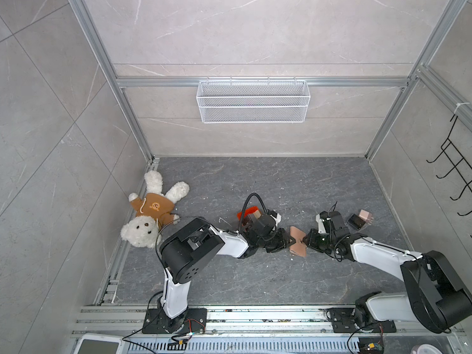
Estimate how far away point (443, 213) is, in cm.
81.7
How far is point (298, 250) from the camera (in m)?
0.893
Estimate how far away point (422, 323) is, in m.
0.453
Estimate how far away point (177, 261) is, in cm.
49.4
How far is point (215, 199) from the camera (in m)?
1.063
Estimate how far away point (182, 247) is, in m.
0.510
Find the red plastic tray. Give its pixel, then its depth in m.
(249, 211), 0.979 m
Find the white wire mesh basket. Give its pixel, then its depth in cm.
(293, 108), 100.5 cm
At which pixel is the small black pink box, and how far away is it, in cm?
(357, 221), 96.0 cm
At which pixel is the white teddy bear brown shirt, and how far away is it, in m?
(158, 212), 0.931 m
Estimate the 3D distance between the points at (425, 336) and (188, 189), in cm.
98.8
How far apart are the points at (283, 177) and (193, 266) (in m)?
0.742
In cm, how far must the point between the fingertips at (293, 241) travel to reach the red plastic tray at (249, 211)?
21.8
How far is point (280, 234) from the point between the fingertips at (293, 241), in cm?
10.6
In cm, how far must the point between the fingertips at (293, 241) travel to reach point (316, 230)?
10.6
